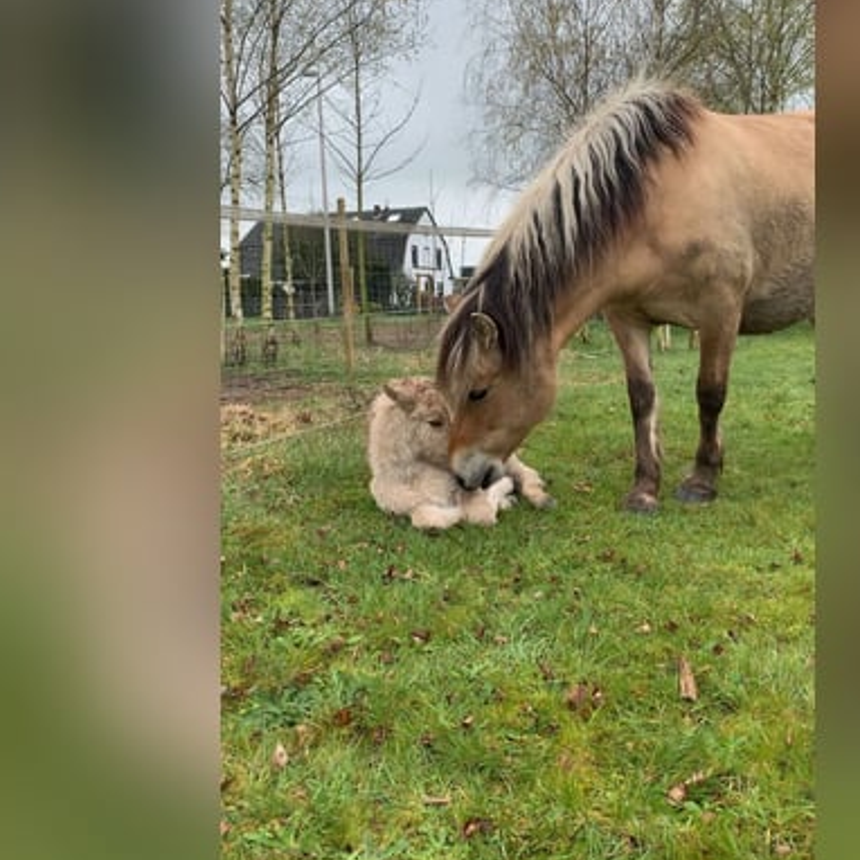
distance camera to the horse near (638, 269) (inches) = 134.5
